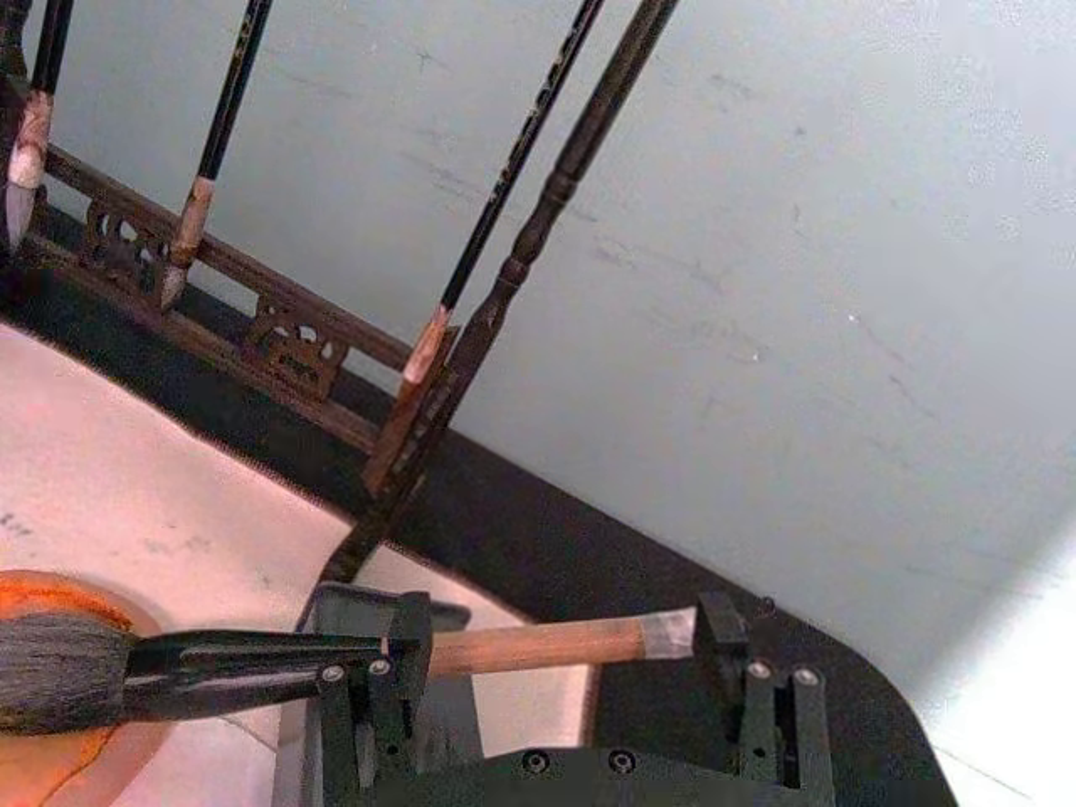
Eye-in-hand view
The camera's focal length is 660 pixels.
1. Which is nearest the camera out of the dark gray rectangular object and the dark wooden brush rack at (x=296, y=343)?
The dark gray rectangular object.
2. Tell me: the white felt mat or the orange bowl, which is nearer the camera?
The orange bowl.
